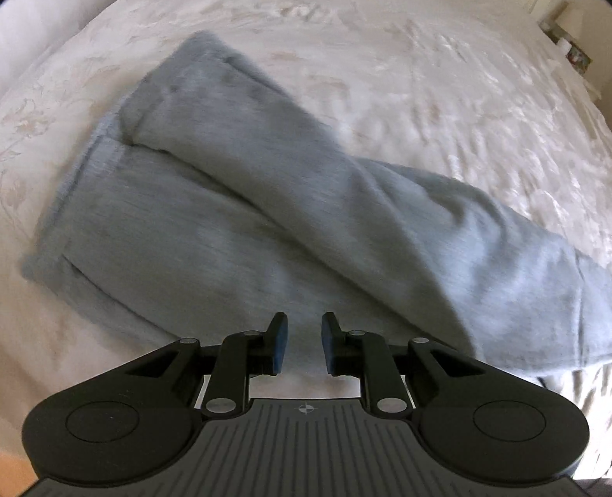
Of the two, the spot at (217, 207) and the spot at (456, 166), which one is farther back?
the spot at (456, 166)
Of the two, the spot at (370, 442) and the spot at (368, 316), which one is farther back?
the spot at (368, 316)
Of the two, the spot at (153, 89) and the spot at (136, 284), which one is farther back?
the spot at (153, 89)
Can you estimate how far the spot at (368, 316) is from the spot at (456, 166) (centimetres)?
20.5cm
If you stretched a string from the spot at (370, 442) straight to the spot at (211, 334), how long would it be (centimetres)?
14.5cm
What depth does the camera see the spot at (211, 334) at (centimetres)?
17.1cm
